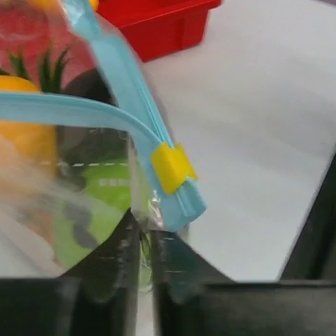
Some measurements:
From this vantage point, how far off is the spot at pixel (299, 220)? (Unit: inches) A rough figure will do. The range from the camera to the spot at pixel (299, 220) is 15 in.
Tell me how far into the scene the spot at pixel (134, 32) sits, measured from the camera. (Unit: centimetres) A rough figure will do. Along the camera's viewing axis, the spot at pixel (134, 32) is 45 cm out.
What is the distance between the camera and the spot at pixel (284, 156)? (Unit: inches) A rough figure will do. The range from the camera to the spot at pixel (284, 156) is 17 in.
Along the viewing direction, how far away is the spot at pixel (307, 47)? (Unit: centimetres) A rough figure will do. From where the picture was taken, the spot at pixel (307, 47) is about 53 cm away.
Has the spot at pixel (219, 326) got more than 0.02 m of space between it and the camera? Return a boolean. true
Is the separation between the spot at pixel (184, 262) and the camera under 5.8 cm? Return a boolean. false
